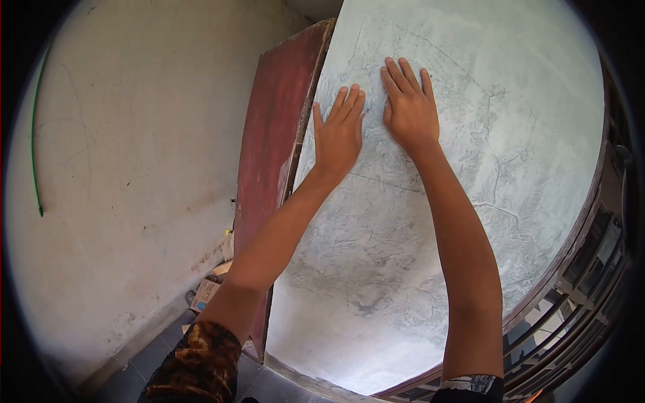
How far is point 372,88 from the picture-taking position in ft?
1.011

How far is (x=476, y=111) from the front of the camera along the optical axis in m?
0.245

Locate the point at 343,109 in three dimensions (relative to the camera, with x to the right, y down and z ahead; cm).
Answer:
(3.5, -16.2, 31.9)

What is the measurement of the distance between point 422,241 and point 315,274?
0.930 feet

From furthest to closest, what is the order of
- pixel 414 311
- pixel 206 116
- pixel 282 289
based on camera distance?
1. pixel 206 116
2. pixel 282 289
3. pixel 414 311

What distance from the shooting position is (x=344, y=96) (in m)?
0.325

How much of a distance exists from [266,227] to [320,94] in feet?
0.866

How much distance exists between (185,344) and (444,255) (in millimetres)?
349

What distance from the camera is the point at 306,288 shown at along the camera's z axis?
557mm

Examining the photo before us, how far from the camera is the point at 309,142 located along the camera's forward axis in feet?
1.306

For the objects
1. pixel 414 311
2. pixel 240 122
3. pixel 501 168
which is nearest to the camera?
pixel 501 168

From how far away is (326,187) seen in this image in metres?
0.339

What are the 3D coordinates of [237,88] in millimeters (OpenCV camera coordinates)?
(-596, -833, 1195)

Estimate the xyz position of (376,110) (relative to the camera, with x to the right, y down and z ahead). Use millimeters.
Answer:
(94, -168, 323)

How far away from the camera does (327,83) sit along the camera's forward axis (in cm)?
33.8

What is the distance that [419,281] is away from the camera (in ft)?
1.333

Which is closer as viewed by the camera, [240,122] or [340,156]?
[340,156]

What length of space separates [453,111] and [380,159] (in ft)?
0.528

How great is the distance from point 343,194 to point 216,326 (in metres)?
0.323

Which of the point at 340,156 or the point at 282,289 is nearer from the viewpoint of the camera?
the point at 340,156

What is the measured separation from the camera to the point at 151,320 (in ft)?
3.375

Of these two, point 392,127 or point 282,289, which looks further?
point 282,289

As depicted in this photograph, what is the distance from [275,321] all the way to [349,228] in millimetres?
566
